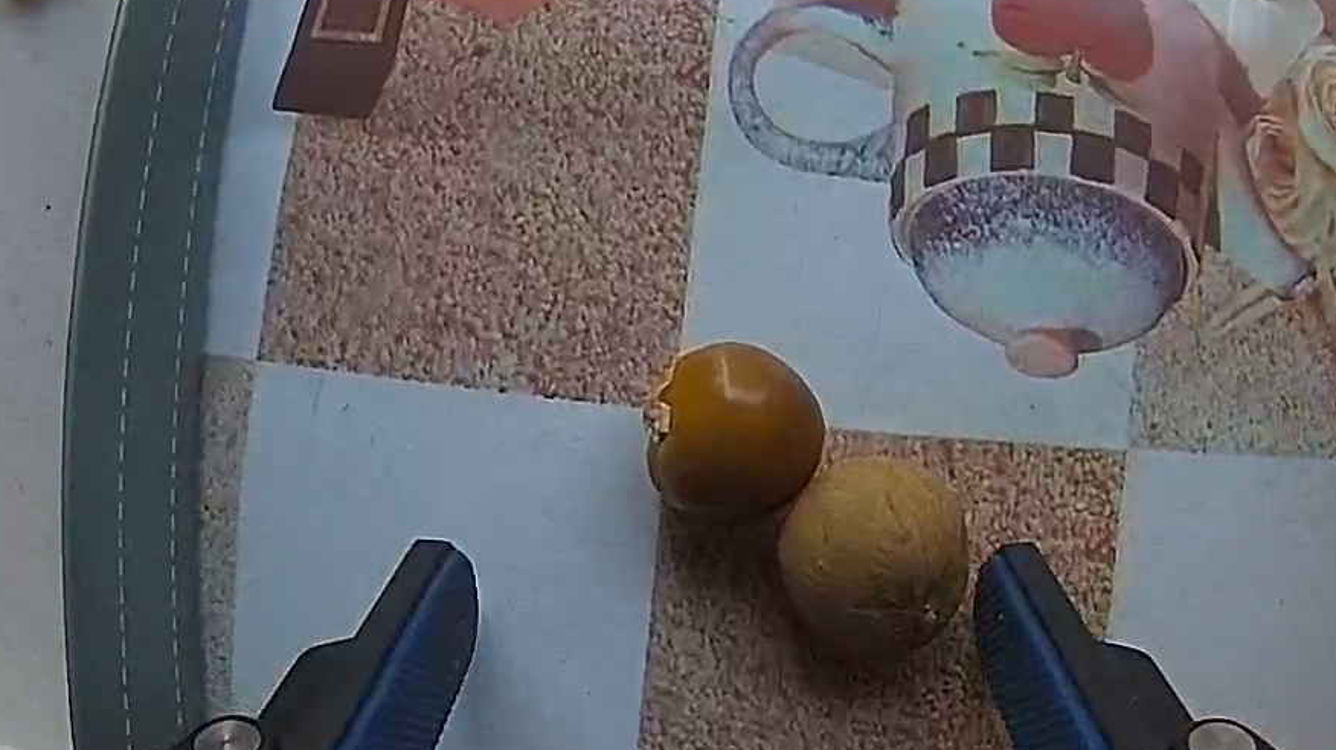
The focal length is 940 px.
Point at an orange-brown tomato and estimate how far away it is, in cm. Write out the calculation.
Pixel: (737, 426)
Edges: (738, 342), (738, 520)
Size in pixels = 520 − 342 = 178 px
Actual size ≈ 2.2 cm
Distance = focal length × actual size / size in pixels = 940 × 2.2 / 178 = 11.6 cm
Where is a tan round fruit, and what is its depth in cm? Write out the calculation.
Pixel: (874, 560)
Edges: (778, 578), (969, 547)
Size in pixels = √((969 − 778)² + (578 − 547)²) = 193 px
Actual size ≈ 2.3 cm
Distance = focal length × actual size / size in pixels = 940 × 2.3 / 193 = 11.2 cm
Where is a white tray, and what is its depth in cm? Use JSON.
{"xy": [165, 124], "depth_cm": 11.9}
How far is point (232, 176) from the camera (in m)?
0.139
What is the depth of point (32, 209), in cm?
13.6
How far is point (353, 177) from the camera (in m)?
0.138
